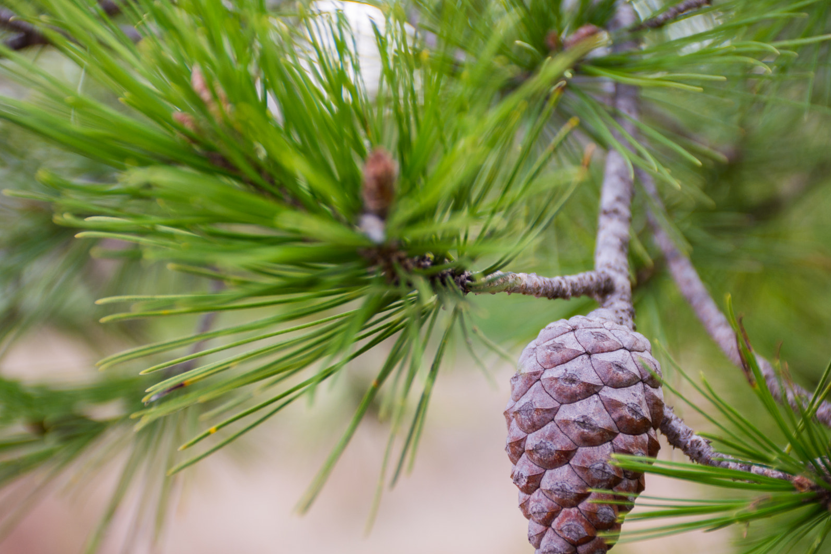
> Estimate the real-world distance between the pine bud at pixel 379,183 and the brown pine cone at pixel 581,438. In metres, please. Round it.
0.10 meters
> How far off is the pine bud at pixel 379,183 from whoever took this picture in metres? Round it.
0.17 meters
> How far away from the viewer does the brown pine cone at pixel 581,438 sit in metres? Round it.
0.21 meters
